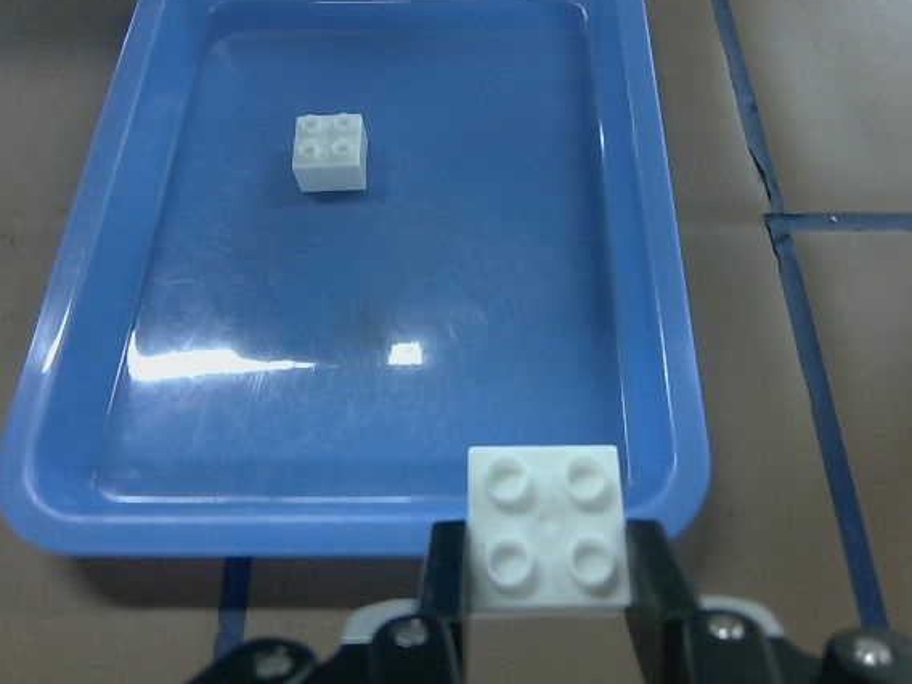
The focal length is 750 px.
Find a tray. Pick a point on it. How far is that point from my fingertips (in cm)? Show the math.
Where the fingertips would meet: pixel (546, 567), depth ≈ 16.0 cm
Tray: pixel (268, 370), depth ≈ 32.3 cm
Ahead = object depth - fingertip depth = 32.3 - 16.0 = 16.3 cm
Right of the fingertips ≈ -10.8 cm
Down from the fingertips ≈ -2.7 cm
Distance = √(ahead² + right² + down²) = √(16.3² + (-10.8)² + (-2.7)²) = 19.7 cm
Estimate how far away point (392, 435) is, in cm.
30.9
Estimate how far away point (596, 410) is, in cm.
31.4
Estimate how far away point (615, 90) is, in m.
0.37
